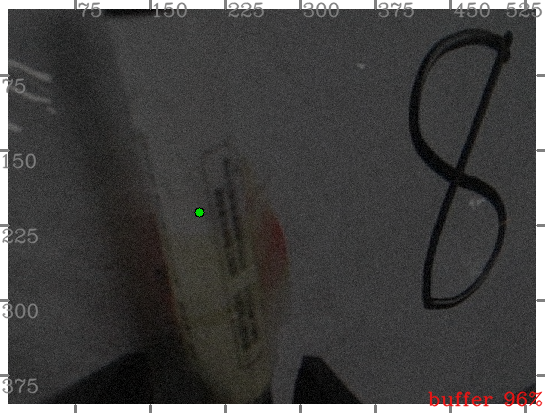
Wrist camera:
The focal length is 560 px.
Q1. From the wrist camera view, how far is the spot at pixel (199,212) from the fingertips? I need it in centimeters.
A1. 4.5 centimeters

